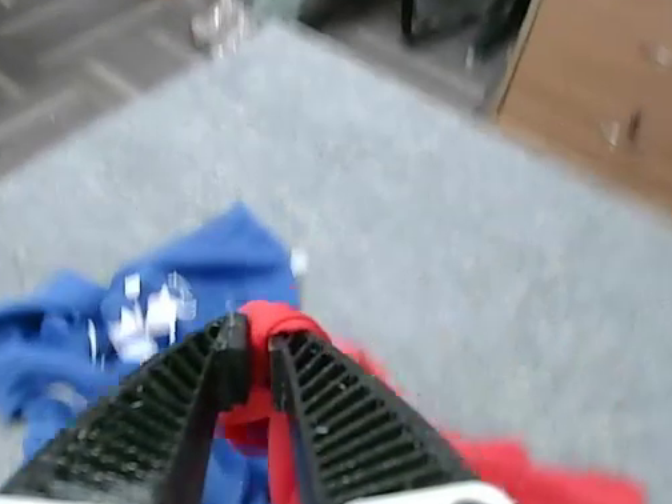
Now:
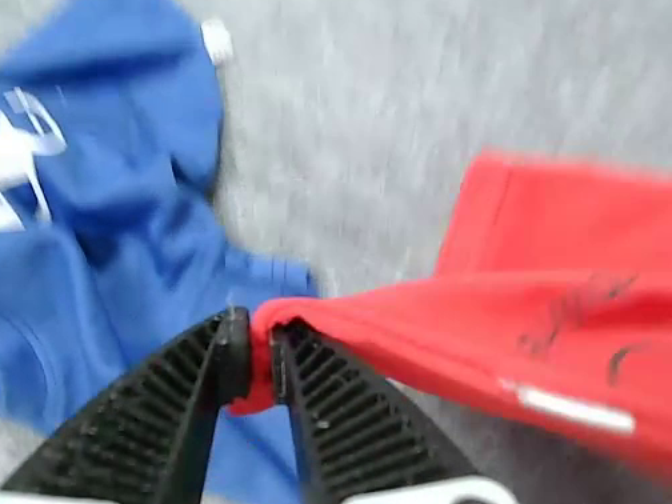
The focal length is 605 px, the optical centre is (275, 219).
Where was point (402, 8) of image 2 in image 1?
[425, 259]
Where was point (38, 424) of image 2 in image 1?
hidden
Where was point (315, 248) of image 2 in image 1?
hidden
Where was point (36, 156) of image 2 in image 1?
[178, 317]
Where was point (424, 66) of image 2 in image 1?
[439, 299]
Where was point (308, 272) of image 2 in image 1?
hidden
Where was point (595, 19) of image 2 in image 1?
[561, 285]
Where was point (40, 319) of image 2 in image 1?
hidden
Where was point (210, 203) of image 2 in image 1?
hidden
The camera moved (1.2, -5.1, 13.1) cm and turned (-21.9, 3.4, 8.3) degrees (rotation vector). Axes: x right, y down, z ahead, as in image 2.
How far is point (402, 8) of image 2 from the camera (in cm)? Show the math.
Same point in image 1: (425, 259)
Lens distortion: small
Corrected for the turn = (425, 259) rotated by (21.9, -3.4, -8.3) degrees = (381, 2)
Disparity in x = 381 - 402 = -21 px
Pixels from centre = 381 - 275 = 106 px
Depth = (focal length * move right - pixels from centre * move ahead) / disparity = (605 * 1.2 - 106 * 13.1) / (-21) = (726 - 1388.6) / (-21) = -662.6 / (-21) = 31.6 cm
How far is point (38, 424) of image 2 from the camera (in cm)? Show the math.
Same point in image 1: hidden, so can't triangulate
Depth: about 24.8 cm
